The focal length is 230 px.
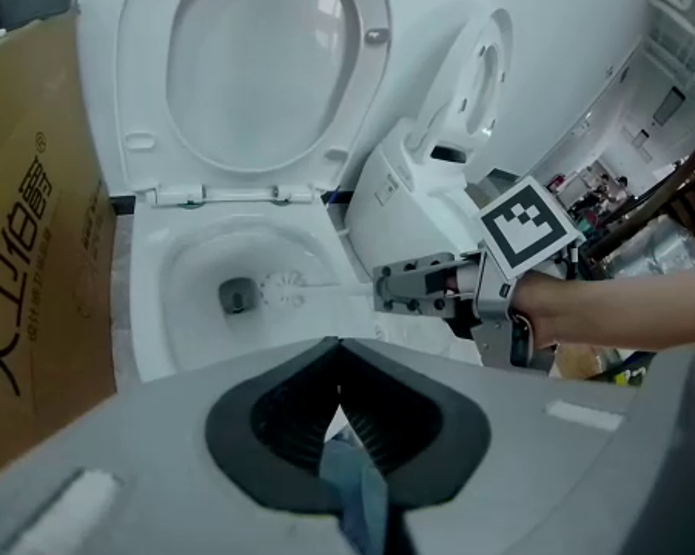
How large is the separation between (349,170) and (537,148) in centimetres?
201.3

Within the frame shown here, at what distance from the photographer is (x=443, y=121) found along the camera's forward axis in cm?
51.7

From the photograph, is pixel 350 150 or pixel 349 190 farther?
pixel 349 190

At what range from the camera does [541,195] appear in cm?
14.8

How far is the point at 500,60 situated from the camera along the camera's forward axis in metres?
0.489

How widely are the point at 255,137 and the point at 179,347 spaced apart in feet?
1.106

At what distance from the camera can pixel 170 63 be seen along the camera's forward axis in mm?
142

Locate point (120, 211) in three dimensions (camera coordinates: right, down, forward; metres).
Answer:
(-0.760, -0.182, 0.561)

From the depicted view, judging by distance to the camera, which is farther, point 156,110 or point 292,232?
point 292,232

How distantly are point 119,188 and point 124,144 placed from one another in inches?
21.07

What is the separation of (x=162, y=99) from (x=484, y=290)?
382 millimetres

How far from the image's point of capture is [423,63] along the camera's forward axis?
0.535 meters

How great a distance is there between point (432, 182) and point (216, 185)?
645mm

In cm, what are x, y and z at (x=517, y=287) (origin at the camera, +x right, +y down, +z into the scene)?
(13.7, 1.3, 16.9)

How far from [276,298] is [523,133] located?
1.917 meters

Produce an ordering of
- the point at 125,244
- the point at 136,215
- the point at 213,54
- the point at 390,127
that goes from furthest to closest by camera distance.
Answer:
the point at 390,127 → the point at 125,244 → the point at 136,215 → the point at 213,54

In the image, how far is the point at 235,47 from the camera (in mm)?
166

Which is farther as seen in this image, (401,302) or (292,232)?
(292,232)

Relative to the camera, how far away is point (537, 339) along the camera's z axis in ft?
0.581

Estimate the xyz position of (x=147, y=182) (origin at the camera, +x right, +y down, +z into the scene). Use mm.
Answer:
(-283, -121, 243)

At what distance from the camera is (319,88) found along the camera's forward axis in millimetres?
257

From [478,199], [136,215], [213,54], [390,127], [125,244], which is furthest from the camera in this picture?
[478,199]

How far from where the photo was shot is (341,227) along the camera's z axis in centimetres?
100.9
